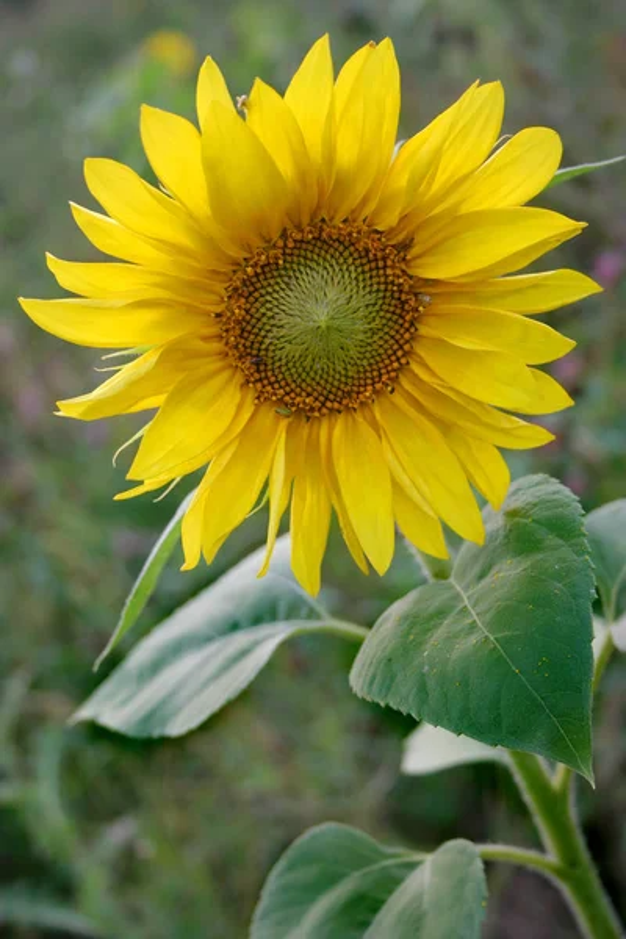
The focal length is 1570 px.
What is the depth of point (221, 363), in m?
0.445
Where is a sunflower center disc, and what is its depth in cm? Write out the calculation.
Pixel: (321, 318)
Opposite edges: (244, 374), (404, 255)
Size in pixels = sqrt((404 - 244)^2 + (374 - 255)^2) = 199 px
Actual size ≈ 5.6 cm
Depth = focal length * actual size / size in pixels = 1570 * 5.6 / 199 = 44.2 cm
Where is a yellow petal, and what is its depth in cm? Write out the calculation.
Pixel: (115, 321)
Opposite edges: (22, 309), (204, 324)
Size in pixels = sqrt((204 - 22)^2 + (324 - 309)^2) = 183 px
Actual size ≈ 4.8 cm
Depth = focal length * actual size / size in pixels = 1570 * 4.8 / 183 = 41.2 cm
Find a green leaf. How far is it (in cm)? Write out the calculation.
Pixel: (498, 636)
Opposite edges: (451, 730), (567, 492)
Size in pixels = sqrt((567 - 451)^2 + (730 - 492)^2) = 265 px
Actual size ≈ 6.5 cm
Depth = focal length * actual size / size in pixels = 1570 * 6.5 / 265 = 38.5 cm
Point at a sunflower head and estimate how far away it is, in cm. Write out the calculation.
Pixel: (323, 305)
Opposite edges: (22, 301), (572, 343)
Size in pixels = sqrt((572 - 22)^2 + (343 - 301)^2) = 552 px
Actual size ≈ 14.7 cm
Depth = focal length * actual size / size in pixels = 1570 * 14.7 / 552 = 41.8 cm
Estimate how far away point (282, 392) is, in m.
0.445
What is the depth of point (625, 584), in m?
0.495
